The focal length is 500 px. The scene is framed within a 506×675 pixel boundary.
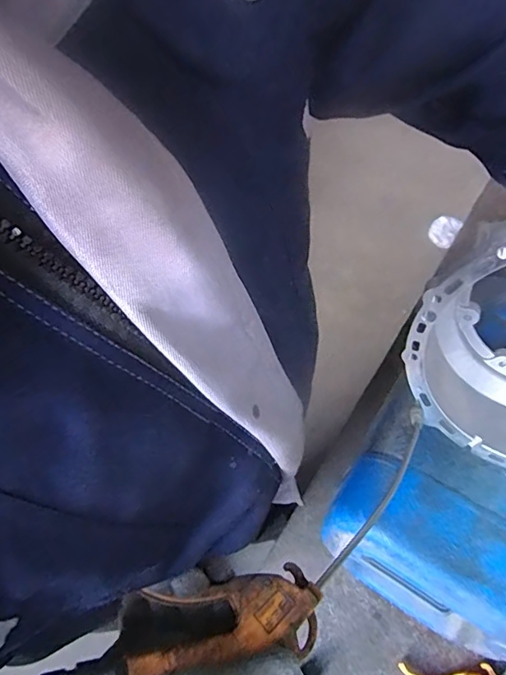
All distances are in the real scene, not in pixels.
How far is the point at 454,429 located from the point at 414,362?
106 millimetres

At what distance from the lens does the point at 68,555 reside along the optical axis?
0.556ft

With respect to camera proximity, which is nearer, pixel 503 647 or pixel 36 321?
pixel 36 321

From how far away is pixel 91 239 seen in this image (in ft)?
0.45

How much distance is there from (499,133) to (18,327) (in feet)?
1.16

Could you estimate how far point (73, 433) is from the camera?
0.488ft

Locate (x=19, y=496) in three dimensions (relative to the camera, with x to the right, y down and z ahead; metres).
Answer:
(-0.069, 0.047, 0.148)

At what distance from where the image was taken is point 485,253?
441mm

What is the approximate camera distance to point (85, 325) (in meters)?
0.15

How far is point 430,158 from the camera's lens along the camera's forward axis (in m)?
1.81

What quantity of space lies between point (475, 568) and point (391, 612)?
0.25 metres

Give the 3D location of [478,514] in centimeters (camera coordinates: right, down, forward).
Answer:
(25.6, 20.0, 55.9)

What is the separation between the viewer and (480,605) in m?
0.52

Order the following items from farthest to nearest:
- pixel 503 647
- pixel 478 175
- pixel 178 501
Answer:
pixel 478 175 > pixel 503 647 > pixel 178 501

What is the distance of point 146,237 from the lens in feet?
0.45

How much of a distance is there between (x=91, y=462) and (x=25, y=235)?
0.07m

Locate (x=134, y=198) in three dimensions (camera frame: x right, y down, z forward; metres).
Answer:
(-0.031, -0.036, 0.128)

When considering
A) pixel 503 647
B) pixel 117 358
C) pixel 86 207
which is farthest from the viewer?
pixel 503 647

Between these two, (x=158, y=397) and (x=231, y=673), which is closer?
(x=158, y=397)

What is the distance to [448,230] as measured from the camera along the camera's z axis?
5.763ft

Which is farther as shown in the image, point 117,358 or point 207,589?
point 207,589

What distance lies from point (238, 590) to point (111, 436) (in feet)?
0.75

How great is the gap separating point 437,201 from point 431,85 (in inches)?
63.30
